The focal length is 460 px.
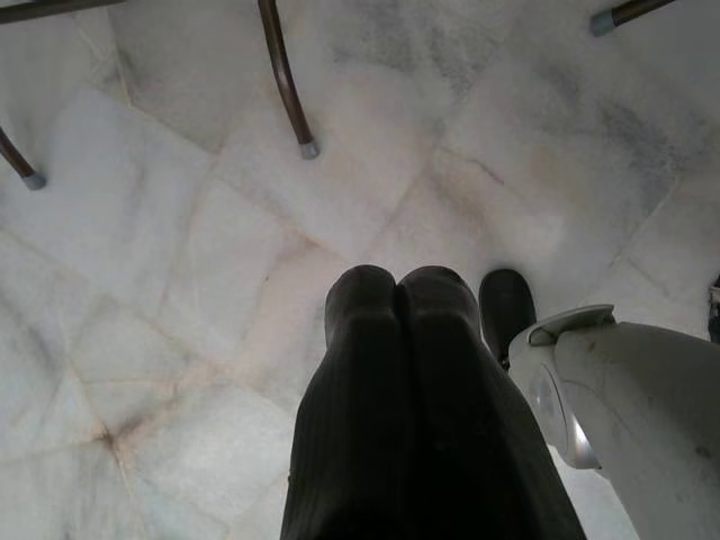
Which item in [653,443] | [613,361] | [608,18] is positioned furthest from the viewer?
[608,18]

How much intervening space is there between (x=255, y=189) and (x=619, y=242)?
501 mm

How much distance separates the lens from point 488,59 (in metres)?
0.615

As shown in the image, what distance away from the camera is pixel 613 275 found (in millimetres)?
600

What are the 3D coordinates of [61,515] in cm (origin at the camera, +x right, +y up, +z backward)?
(-50.6, -41.4, -76.9)

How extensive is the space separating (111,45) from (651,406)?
81.3 cm

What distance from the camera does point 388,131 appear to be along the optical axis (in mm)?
637

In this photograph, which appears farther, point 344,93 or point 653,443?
point 344,93

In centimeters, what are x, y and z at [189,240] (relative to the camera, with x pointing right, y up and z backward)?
(-26.0, 4.4, -68.8)

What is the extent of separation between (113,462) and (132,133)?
1.728 feet

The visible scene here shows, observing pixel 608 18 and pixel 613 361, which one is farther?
pixel 608 18

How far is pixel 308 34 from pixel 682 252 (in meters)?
0.581

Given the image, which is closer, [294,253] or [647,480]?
[647,480]

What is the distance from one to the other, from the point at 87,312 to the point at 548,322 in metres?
0.700

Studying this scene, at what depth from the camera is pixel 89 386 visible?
0.739 metres

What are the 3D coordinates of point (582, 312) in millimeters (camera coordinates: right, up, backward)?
(142, -27, -296)

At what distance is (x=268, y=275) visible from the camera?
26.45 inches

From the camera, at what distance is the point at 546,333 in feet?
1.061

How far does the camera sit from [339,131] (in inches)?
25.28

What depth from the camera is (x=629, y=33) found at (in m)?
0.588

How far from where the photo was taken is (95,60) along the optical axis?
2.291ft

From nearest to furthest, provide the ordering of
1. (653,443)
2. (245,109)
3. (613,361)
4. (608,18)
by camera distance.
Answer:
1. (653,443)
2. (613,361)
3. (608,18)
4. (245,109)

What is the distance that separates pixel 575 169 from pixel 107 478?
2.809ft
